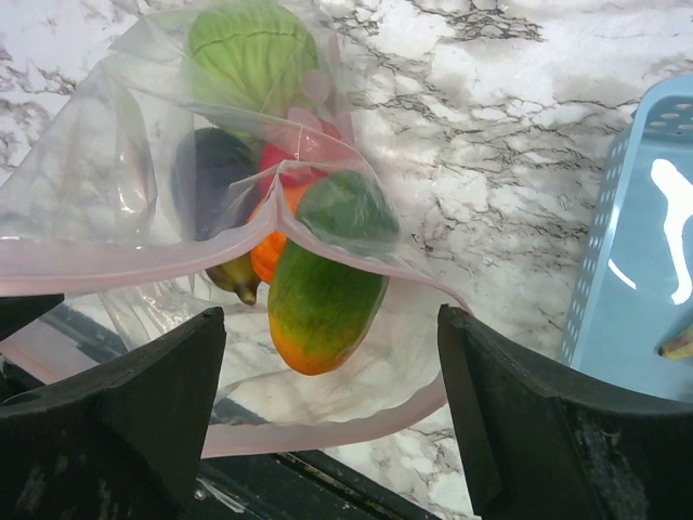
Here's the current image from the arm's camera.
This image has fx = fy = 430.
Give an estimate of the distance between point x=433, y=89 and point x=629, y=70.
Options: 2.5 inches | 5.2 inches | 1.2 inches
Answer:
5.2 inches
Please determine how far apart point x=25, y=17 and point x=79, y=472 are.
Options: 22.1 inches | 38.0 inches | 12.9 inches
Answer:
22.1 inches
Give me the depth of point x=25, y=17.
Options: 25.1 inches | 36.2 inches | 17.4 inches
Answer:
17.4 inches
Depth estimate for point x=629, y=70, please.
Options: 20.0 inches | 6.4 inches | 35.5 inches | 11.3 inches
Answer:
11.3 inches
